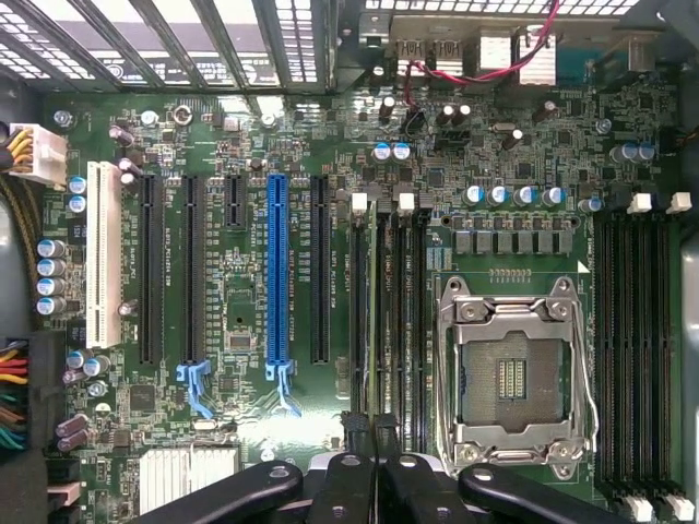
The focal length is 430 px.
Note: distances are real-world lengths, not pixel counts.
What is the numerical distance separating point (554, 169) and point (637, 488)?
0.538 feet

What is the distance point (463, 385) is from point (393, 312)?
5.1 centimetres

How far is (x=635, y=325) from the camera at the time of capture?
8.64 inches

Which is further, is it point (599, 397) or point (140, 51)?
point (599, 397)

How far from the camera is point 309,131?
0.707 ft

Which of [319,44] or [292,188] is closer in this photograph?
[319,44]

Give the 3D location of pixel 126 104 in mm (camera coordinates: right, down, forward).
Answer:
(-110, -81, 212)

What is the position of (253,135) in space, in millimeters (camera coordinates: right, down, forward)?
(-47, -65, 214)

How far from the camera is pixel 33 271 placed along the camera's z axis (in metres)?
0.204

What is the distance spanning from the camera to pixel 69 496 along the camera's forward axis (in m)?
0.201

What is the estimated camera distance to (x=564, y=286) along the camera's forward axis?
0.220m

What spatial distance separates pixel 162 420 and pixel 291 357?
0.071 metres

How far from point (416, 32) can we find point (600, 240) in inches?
5.42

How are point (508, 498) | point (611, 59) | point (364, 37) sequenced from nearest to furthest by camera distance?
point (508, 498) → point (364, 37) → point (611, 59)

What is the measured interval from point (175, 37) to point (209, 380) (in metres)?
0.153

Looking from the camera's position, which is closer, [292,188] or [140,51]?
[140,51]

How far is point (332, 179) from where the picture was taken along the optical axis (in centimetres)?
21.6

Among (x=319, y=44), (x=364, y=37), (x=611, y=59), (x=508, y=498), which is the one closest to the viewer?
(x=508, y=498)

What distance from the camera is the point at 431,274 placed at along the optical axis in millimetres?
216

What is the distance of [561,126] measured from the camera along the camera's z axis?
0.725 ft

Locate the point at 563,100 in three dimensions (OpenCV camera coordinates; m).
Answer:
(0.111, -0.086, 0.221)

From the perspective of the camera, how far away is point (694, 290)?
0.219m

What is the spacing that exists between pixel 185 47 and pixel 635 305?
0.244 m
